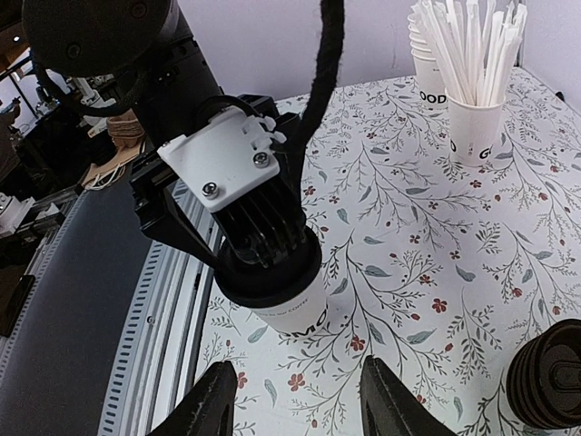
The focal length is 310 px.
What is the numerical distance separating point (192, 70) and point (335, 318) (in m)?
0.27

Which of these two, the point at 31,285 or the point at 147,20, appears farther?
the point at 31,285

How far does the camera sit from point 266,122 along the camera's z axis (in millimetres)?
176

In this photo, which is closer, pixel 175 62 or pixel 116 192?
pixel 175 62

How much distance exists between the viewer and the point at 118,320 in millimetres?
395

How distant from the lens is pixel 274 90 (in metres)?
0.77

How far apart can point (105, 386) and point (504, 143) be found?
70.7cm

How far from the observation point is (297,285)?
22.6cm

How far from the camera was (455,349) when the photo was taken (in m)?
0.26

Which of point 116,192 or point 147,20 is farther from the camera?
point 116,192

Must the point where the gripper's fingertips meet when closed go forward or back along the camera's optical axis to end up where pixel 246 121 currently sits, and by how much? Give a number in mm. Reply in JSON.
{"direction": "forward", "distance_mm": 74}

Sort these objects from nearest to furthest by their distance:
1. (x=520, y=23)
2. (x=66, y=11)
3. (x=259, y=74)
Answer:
(x=66, y=11)
(x=520, y=23)
(x=259, y=74)

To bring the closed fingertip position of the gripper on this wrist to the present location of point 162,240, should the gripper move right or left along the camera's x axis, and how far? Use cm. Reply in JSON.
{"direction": "left", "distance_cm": 8.3}

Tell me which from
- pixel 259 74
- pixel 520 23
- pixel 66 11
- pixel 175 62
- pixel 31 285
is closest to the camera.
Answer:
pixel 66 11

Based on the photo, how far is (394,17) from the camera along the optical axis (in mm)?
604

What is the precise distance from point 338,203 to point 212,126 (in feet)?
0.96

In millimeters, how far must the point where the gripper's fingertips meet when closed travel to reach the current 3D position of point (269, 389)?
230

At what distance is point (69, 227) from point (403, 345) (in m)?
0.75

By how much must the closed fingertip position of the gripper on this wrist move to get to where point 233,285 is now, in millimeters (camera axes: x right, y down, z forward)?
(-46, 2, 140)

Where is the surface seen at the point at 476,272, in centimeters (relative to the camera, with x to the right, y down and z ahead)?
(20.8, 6.4, 30.3)

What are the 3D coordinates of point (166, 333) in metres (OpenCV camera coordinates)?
(-0.163, 0.154, 0.362)

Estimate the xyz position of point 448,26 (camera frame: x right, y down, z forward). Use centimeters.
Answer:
(20.2, -24.4, 31.3)

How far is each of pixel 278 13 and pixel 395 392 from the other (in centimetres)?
75.0

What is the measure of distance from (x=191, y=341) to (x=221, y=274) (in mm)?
167

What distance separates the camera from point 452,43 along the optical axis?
32.1 centimetres

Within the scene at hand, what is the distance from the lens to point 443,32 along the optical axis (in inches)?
12.22

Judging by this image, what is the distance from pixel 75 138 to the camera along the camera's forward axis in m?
3.23
